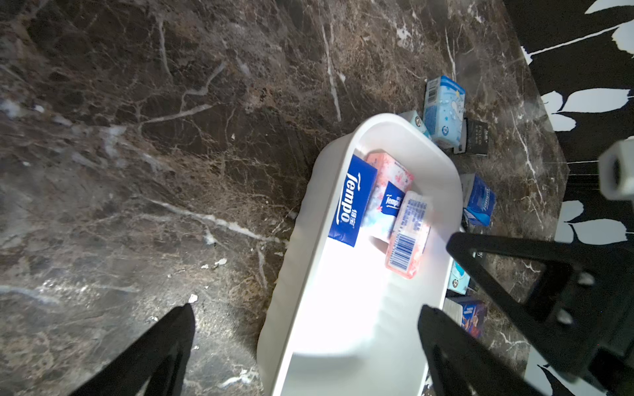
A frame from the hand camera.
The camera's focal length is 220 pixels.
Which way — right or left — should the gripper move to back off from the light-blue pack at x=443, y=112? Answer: left
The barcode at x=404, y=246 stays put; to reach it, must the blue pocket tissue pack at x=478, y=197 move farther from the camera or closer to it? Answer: closer
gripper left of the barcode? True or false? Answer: true
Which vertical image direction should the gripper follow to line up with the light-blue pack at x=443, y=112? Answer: up
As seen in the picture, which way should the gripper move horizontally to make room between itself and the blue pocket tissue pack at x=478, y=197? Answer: left
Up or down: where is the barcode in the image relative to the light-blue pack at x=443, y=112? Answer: down
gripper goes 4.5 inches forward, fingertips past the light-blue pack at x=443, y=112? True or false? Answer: false
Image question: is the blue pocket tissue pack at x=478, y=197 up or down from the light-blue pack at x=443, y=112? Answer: down
